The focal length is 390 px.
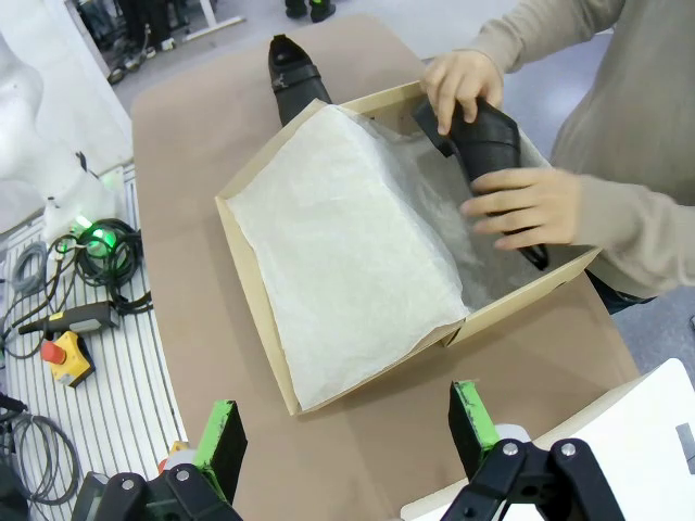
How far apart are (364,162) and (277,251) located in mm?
169

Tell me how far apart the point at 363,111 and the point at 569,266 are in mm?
339

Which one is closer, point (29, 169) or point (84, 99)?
point (29, 169)

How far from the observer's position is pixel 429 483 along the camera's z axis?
1.331ft

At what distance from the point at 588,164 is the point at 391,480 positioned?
1.740ft

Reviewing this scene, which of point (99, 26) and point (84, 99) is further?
point (99, 26)

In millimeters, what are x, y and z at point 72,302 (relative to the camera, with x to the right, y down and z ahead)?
(-589, 73, 693)

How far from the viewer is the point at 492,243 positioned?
1.734 feet

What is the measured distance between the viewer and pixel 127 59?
2.311 meters

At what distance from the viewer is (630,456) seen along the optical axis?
0.274 m

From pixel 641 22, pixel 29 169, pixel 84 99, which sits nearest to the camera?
pixel 641 22

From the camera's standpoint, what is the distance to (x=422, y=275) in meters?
0.393

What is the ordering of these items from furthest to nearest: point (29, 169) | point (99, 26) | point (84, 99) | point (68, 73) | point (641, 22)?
point (99, 26)
point (84, 99)
point (68, 73)
point (29, 169)
point (641, 22)

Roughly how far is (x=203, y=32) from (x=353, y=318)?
9.540 ft

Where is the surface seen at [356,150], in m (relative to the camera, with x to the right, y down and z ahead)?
(0.011, -0.145, 0.468)

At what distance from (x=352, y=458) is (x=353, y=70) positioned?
0.683m

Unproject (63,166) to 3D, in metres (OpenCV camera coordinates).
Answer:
(-0.546, -0.195, 0.598)

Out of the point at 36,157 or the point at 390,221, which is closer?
the point at 390,221

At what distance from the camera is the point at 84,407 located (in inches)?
23.56

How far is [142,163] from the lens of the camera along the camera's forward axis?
0.657m

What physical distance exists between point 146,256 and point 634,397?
0.675 metres

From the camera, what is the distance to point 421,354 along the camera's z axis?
47.4 centimetres

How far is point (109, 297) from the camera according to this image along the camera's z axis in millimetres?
685
